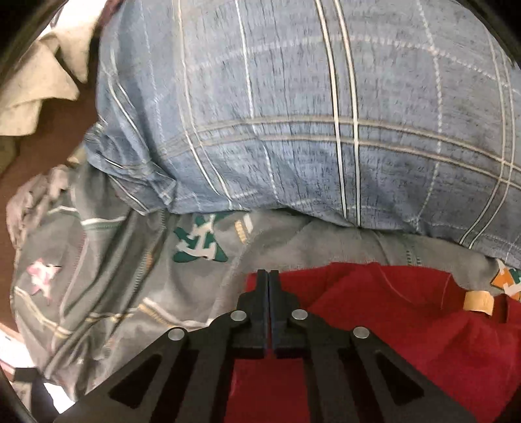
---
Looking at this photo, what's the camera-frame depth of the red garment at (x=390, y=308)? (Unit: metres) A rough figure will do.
0.12 m.
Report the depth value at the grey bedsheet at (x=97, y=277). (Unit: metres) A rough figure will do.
0.21 m.
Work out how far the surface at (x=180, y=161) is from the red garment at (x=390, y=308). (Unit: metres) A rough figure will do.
0.27 m.
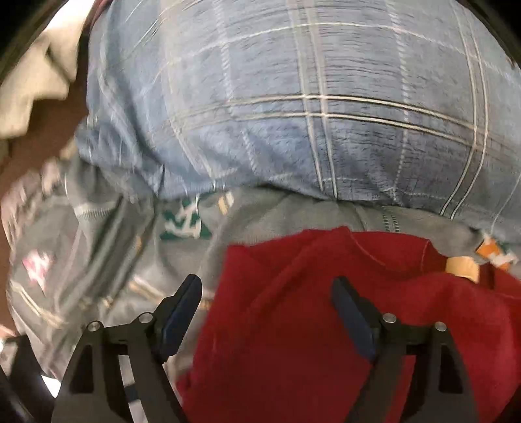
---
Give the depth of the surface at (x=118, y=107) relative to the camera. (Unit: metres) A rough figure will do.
0.21 m.
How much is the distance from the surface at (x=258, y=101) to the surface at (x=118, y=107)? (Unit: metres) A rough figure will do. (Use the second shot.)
0.23 m.
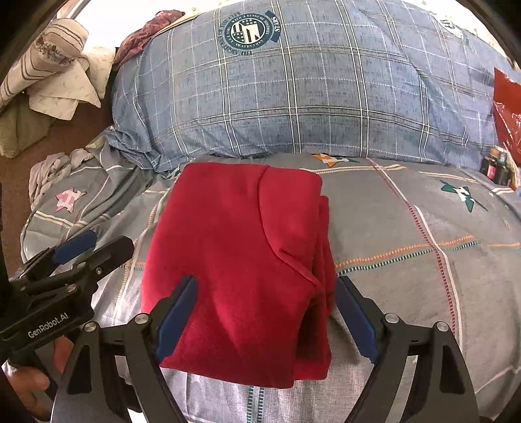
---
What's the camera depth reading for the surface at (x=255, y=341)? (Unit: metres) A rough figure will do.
0.11 m.
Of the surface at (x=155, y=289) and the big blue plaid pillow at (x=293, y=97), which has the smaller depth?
The surface at (x=155, y=289).
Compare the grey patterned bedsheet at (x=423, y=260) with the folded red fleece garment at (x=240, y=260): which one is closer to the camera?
The folded red fleece garment.
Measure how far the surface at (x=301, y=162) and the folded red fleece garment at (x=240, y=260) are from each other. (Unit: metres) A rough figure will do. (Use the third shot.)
0.32 m.
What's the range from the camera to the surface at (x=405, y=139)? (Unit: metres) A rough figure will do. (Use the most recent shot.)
0.33 m.
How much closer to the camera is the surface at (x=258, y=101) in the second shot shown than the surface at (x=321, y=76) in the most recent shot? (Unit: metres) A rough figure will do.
0.18 m.
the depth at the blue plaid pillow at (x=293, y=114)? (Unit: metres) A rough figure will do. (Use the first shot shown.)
0.15 m.
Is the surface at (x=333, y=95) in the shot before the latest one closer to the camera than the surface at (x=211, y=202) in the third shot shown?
Yep.
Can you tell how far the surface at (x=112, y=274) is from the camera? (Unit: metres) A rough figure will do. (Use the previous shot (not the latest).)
0.23 m.
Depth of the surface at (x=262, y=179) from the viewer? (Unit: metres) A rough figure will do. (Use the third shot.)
0.19 m.
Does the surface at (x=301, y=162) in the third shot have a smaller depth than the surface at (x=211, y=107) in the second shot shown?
Nope.
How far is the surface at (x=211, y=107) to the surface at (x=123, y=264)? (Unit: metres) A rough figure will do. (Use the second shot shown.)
0.24 m.
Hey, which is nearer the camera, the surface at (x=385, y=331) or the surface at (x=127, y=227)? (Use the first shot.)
The surface at (x=385, y=331).
